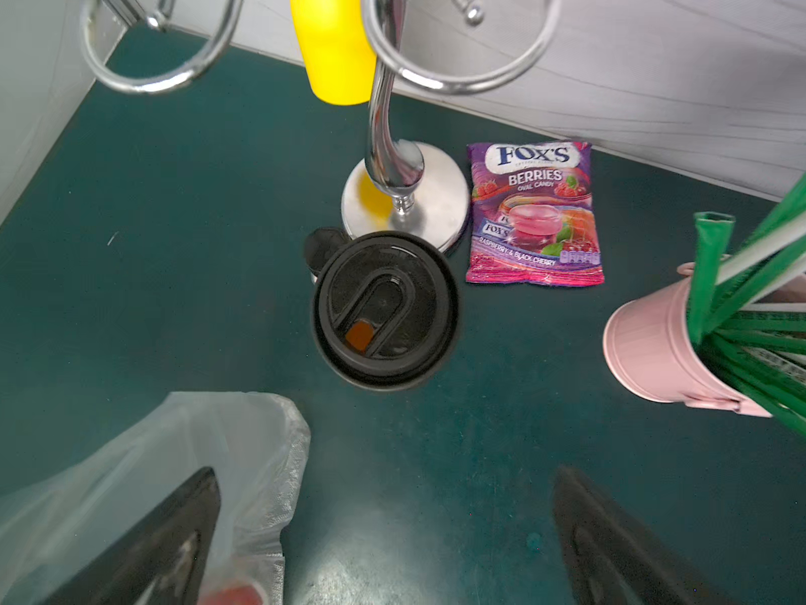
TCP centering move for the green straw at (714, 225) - 17 cm right, then 4 cm up.
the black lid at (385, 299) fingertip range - 11 cm.
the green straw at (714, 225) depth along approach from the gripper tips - 11 cm.
